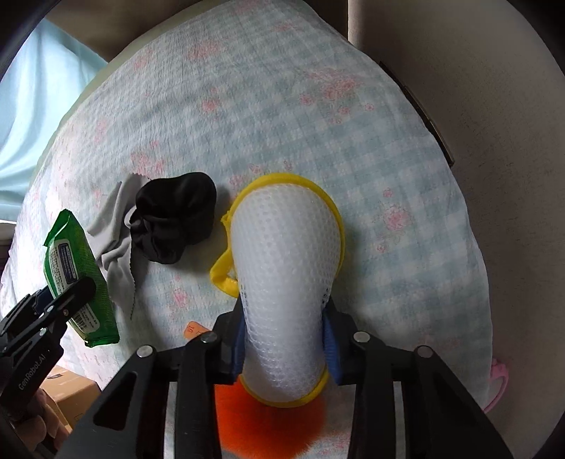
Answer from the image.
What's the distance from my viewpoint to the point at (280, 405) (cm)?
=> Around 8.4 cm
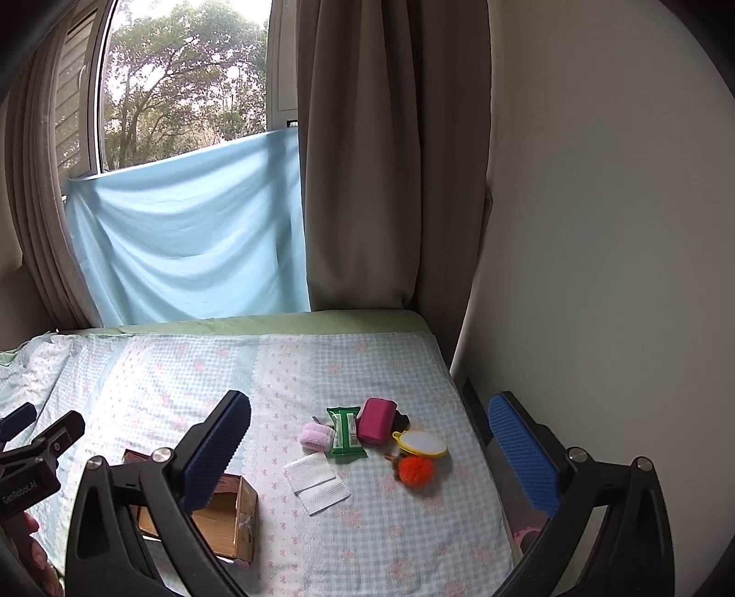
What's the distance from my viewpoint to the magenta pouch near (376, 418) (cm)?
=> Around 58.2 cm
